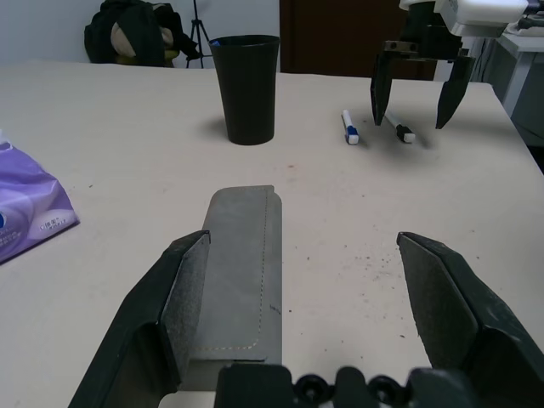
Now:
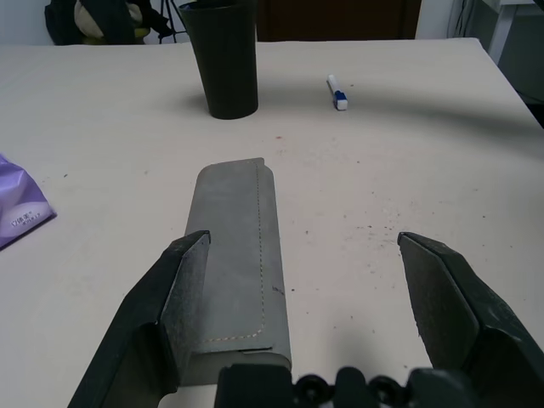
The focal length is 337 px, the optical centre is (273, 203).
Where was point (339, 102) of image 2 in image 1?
[351, 137]
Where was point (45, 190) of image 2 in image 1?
[72, 199]
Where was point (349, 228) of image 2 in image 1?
[348, 257]
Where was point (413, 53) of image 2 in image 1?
[427, 94]
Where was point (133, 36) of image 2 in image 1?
[163, 57]
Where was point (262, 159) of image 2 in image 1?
[272, 186]
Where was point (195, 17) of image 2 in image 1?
[222, 52]
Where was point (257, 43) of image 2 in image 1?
[279, 75]
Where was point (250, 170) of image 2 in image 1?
[260, 196]
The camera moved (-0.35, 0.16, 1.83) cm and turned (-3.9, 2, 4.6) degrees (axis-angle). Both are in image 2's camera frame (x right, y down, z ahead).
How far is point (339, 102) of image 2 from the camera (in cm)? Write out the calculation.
Same point in image 1: (351, 137)
Lens distortion: small
Without the rotation = (351, 137) rotated by (3.9, -2, -4.6) degrees = (333, 108)
Shift in x = 333 − 339 = -6 px, too small to triangulate
Depth ≈ 38.9 cm
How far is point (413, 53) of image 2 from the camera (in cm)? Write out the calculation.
Same point in image 1: (427, 94)
Lens distortion: small
Without the rotation = (427, 94) rotated by (3.9, -2, -4.6) degrees = (407, 58)
Shift in x = 407 − 413 = -6 px, too small to triangulate
Depth ≈ 55.3 cm
